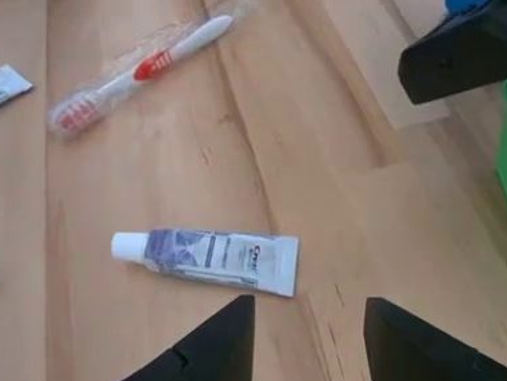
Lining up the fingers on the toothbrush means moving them 14.8 cm left and 3.3 cm up.
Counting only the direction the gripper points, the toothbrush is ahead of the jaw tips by 21.7 cm.
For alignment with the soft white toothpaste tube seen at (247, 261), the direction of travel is left.
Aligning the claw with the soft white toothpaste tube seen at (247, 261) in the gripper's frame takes 2.7 cm left and 3.9 cm down.
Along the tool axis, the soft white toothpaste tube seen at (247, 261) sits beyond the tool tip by 12.0 cm.
